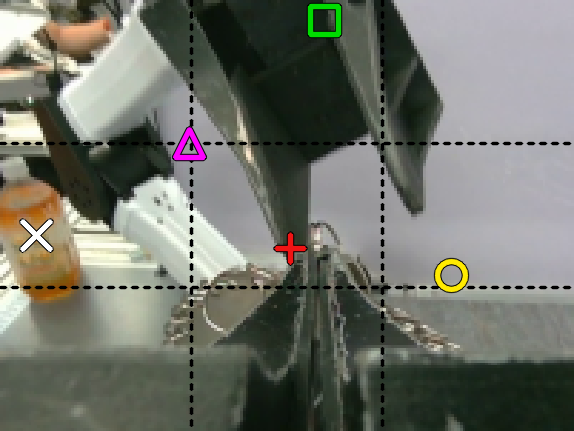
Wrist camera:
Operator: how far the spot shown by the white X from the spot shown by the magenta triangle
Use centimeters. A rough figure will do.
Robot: I get 24 centimetres.
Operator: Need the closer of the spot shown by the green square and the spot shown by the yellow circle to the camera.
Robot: The spot shown by the green square sits closer.
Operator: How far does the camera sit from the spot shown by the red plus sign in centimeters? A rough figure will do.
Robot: 18 centimetres or so.
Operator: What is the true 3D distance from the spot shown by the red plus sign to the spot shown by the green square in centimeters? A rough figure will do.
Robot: 10 centimetres
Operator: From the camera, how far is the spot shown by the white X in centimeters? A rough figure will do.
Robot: 70 centimetres from the camera.
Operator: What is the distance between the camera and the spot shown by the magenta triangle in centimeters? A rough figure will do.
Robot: 75 centimetres from the camera.
